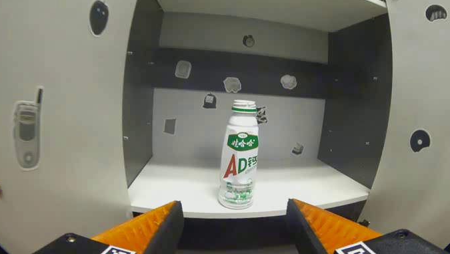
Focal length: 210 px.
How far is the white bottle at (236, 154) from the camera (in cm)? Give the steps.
Actual size: about 5.3 cm
Edge pixels: (221, 153), (257, 156)
Size in the image = sqrt((257 - 221)^2 + (156 - 153)^2) = 36 px
Depth = focal length * actual size / size in the image = 210 * 5.3 / 36 = 30.9 cm
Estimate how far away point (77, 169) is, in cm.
14.5
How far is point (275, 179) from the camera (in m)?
0.444
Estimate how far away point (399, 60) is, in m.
0.305
